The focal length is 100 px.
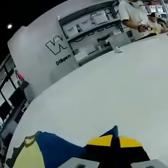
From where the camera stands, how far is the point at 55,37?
7.881 feet

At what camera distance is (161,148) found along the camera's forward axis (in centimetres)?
8.7

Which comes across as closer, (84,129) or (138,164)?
(138,164)

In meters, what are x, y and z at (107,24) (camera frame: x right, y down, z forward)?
(0.450, -1.469, 1.983)

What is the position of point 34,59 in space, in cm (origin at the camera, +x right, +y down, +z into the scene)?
(-148.9, -69.6, 248.0)

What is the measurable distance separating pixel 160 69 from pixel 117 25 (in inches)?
107.37

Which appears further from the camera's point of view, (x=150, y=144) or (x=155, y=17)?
(x=155, y=17)

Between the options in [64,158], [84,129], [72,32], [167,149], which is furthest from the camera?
[72,32]

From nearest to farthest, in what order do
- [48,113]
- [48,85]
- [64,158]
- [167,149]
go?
[167,149], [64,158], [48,113], [48,85]

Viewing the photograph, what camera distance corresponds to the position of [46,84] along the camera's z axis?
2.745 m

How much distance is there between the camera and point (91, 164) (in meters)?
0.050

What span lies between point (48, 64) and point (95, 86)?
8.233ft

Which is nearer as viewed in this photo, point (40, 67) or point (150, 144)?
point (150, 144)

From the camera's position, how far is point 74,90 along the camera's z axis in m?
0.528

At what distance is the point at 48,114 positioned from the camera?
46.5cm

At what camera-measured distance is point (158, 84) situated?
0.212 meters

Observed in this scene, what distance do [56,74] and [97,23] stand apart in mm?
1723

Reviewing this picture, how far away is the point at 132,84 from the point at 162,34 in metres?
1.110

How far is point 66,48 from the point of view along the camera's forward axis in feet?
8.270

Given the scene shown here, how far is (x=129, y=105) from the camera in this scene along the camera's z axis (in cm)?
21.8

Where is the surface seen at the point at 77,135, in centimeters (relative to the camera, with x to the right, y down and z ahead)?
(-2.5, 13.5, 23.0)

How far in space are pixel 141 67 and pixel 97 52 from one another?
1790 millimetres

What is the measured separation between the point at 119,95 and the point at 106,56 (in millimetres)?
698
